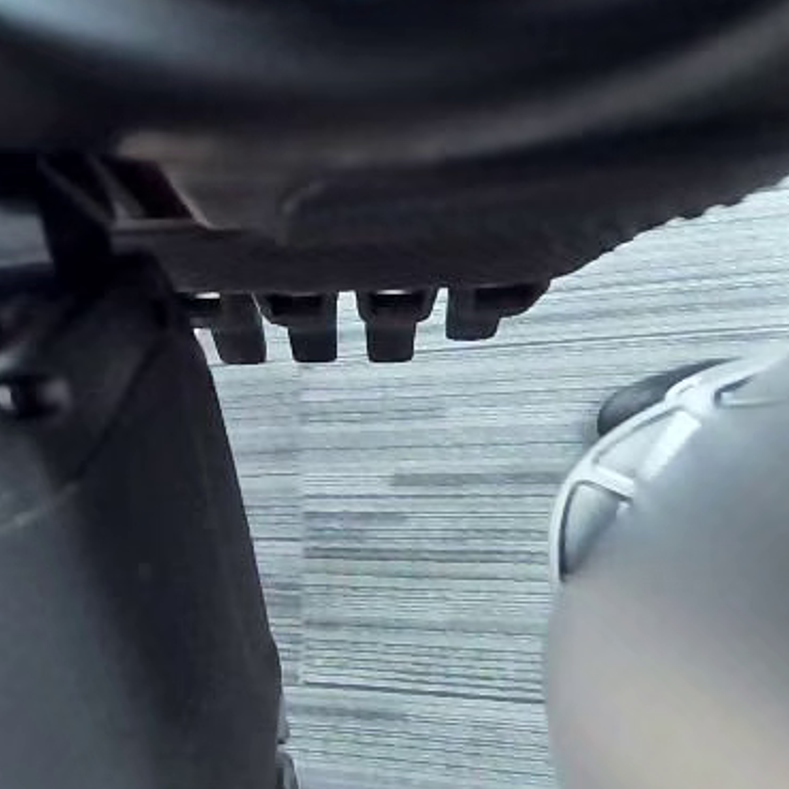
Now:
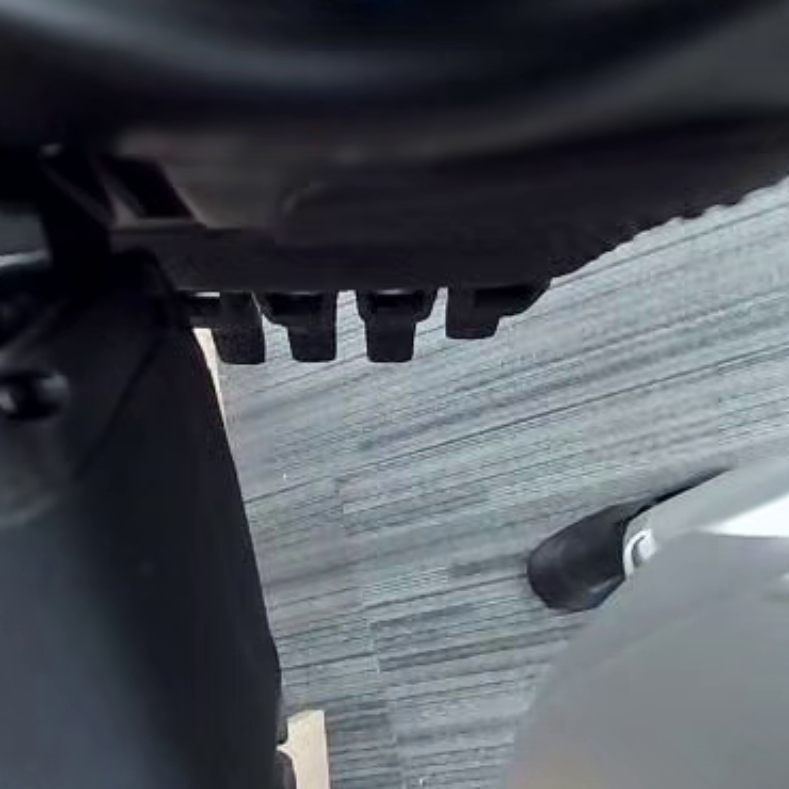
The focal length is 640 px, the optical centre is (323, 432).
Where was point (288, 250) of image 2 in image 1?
on the gripper
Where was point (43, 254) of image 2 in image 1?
on the gripper
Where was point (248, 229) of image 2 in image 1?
on the gripper
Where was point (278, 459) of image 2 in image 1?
hidden
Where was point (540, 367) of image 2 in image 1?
hidden
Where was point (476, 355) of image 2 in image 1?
hidden
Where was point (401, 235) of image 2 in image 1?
on the gripper
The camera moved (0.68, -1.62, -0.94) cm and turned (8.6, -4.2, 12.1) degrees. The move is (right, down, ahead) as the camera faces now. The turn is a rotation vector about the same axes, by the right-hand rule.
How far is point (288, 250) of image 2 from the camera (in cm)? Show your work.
Match in image 1: it moves with the camera, so can't triangulate
Depth by eye ≈ 6.7 cm
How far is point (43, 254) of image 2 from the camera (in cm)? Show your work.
Match in image 1: it moves with the camera, so can't triangulate
Depth by eye ≈ 5.2 cm
